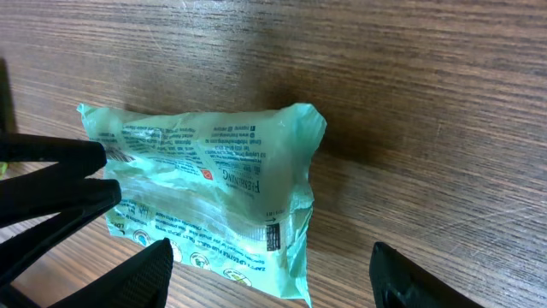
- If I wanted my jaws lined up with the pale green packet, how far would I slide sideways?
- 2 centimeters left
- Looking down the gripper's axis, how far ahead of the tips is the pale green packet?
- Around 2 centimeters
